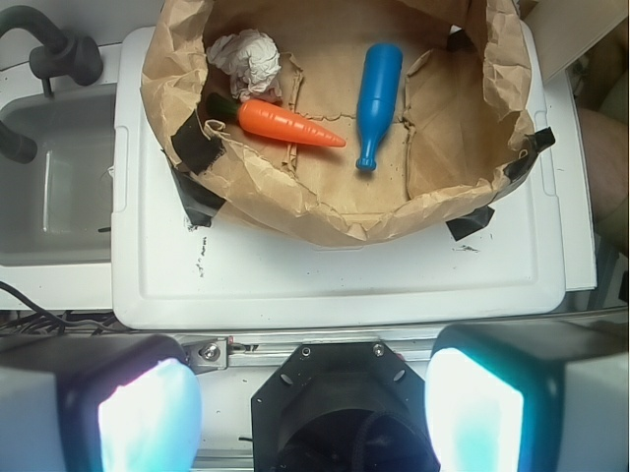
Input: How far off is the sink at (53, 212) from the spot at (100, 80) in metres? Just the number.
Output: 0.165
Input: Tell me the distance from the viewpoint to the sink at (53, 212). I need it in metres. Just the number.
Output: 0.368
Input: Estimate the camera's range to the spot at (414, 28). I need it in metres. Just the number.
Output: 0.289
Input: what is distance between the spot at (46, 90) and the spot at (414, 28)
I need it in metres. Just the number.
Output: 0.373
Input: Let me know the depth of the spot at (34, 33). I need it in metres. Just the number.
Output: 0.250
Input: Of the two, the spot at (84, 234) and the spot at (210, 257), which is closest to the camera?
Output: spot at (210, 257)
Input: Kindly provide the distance between the spot at (210, 257) and the spot at (206, 391). I need it in metres. Just the number.
Output: 0.124
